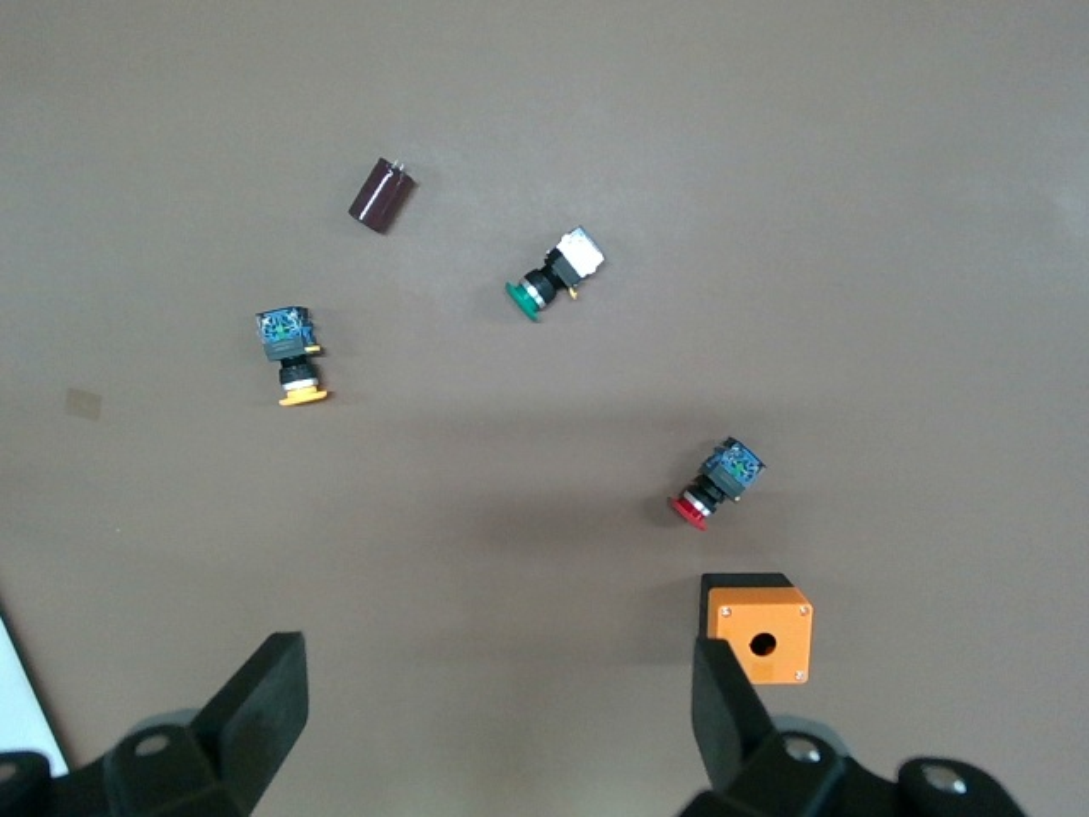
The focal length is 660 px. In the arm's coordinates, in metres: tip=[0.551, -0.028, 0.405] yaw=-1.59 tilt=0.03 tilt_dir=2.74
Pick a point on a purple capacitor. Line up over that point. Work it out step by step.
Purple capacitor: pixel (383, 194)
Where the gripper would land: (536, 414)
Offset right in the image ≈ -0.116 m
Offset up in the image ≈ 0.179 m
Image right, in the arm's axes = (cos(yaw), sin(yaw)) = (cos(-1.59), sin(-1.59)) = (-0.019, -1.000)
Image up, in the arm's axes = (-sin(yaw), cos(yaw)) = (1.000, -0.019)
Move = offset right * image right + offset up * image up = -0.116 * (-0.019, -1.000) + 0.179 * (1.000, -0.019) = (0.181, 0.113) m
New position = tip + move = (0.551, -0.028) + (0.181, 0.113) = (0.732, 0.085) m
Length of the move = sqrt(0.181^2 + 0.113^2) = 0.213 m
Already lined up (within 0.02 m)? 0.213 >= 0.02, so no
